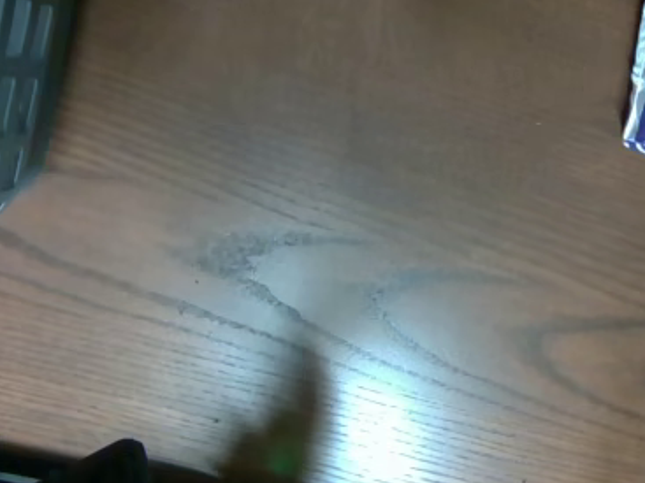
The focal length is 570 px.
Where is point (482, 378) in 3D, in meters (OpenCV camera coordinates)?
(0.108, 0.093, 0.373)

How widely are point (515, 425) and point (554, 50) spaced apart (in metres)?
0.249

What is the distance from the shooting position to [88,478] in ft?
0.273

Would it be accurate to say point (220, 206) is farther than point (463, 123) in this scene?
Yes

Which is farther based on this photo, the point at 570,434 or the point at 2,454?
the point at 2,454

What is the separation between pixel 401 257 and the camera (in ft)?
1.187

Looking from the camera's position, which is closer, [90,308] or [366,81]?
[366,81]

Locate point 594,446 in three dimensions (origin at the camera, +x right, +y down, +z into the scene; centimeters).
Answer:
(19.4, 14.7, 37.6)

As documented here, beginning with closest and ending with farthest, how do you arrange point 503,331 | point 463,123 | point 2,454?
1. point 463,123
2. point 503,331
3. point 2,454

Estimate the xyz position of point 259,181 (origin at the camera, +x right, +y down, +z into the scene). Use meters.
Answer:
(-0.037, -0.036, 0.361)

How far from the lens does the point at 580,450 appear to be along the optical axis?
377 millimetres

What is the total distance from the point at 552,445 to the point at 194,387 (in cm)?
25.1

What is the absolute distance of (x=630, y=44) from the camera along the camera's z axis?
1.062 ft

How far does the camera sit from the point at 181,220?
370 millimetres

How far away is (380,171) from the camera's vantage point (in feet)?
1.156

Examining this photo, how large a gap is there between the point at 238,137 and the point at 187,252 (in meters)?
0.078

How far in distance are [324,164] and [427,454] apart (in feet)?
0.693

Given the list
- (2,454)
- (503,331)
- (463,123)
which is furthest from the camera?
(2,454)

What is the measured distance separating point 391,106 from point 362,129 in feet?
0.071

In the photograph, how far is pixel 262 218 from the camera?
0.365 m

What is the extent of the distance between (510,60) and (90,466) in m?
0.319

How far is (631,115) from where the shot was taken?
31.6 cm

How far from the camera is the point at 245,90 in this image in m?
0.351
